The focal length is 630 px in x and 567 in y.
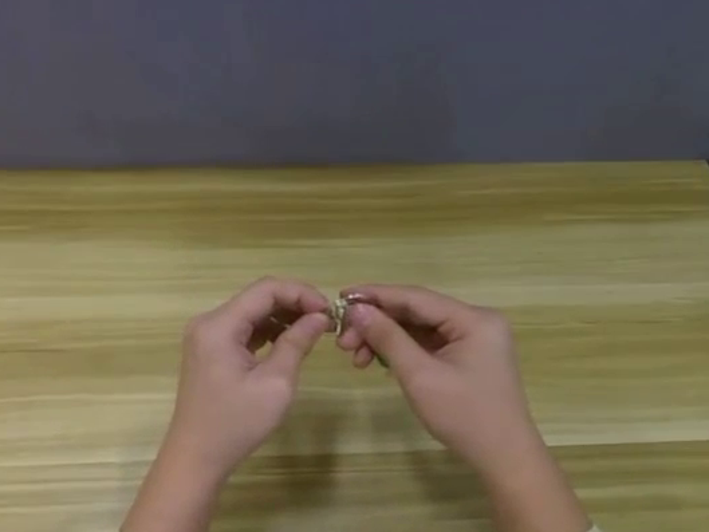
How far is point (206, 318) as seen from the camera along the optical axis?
33.9 centimetres

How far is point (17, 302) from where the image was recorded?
21.43 inches

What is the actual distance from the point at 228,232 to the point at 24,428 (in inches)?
10.83

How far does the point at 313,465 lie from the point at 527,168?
18.46 inches

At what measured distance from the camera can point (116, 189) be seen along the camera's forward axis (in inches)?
26.44

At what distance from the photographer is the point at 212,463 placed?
0.326 m

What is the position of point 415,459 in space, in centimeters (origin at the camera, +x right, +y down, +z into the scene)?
(4.7, 17.0, 49.1)

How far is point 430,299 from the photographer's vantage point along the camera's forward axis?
35.6 centimetres

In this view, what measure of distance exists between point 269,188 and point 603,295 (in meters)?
0.363

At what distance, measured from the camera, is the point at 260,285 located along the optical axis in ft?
1.153

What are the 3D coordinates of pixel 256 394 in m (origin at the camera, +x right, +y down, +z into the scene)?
(-0.054, 0.078, 0.334)

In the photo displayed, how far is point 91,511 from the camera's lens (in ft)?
1.412

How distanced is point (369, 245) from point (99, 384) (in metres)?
0.295

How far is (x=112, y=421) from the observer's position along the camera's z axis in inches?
18.81

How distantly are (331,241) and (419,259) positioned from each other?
0.297ft

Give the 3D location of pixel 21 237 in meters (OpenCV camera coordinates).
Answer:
(-0.329, -0.032, 0.593)

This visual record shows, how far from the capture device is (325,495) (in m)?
0.463

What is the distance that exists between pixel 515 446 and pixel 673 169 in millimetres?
551
